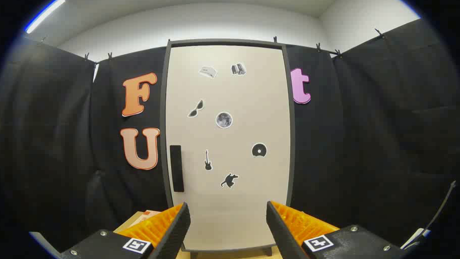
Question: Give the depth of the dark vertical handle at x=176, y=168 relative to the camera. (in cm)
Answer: 39.7

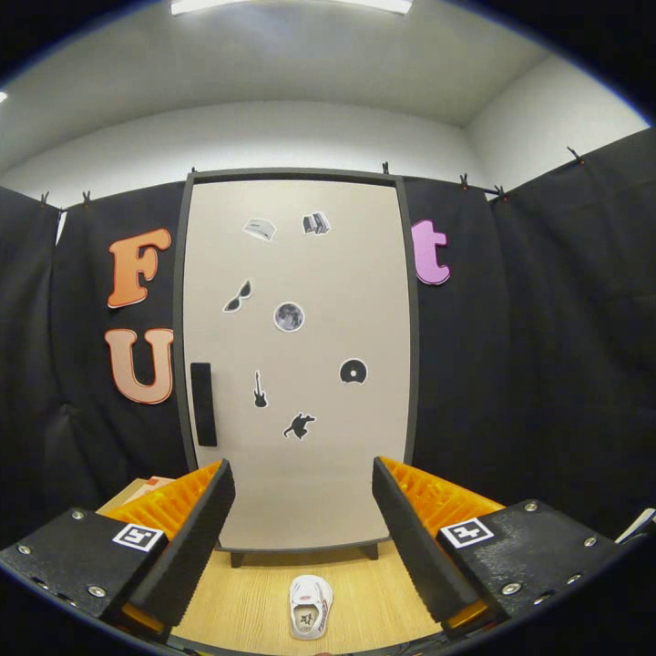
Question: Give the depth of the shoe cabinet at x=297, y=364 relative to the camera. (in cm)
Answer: 41.7

